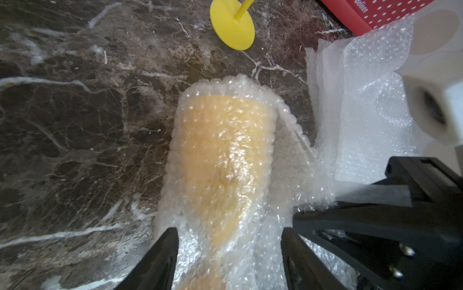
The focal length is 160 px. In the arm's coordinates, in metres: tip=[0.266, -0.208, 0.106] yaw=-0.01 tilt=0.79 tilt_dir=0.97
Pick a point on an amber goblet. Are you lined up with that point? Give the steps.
Amber goblet: at (221, 140)
Where the gripper would land if it went straight down: (186, 207)
Error right in the image ≈ 0.006 m
Error up in the image ≈ 0.058 m
Image right, in the arm's axes = (cos(yaw), sin(yaw)) = (cos(-0.01), sin(-0.01)) = (1.000, -0.010)
Image up, in the arm's axes = (-sin(yaw), cos(yaw)) = (0.010, 1.000)
Move = error right × image right + error up × image up = 0.006 × (1.000, -0.010) + 0.058 × (0.010, 1.000) = (0.007, 0.058) m
Goal = tip + move = (0.266, -0.208) + (0.007, 0.058) = (0.273, -0.150) m
Distance to move = √(0.007² + 0.058²) = 0.058 m
Lined up (within 0.02 m)? 0.058 ≥ 0.02, so no
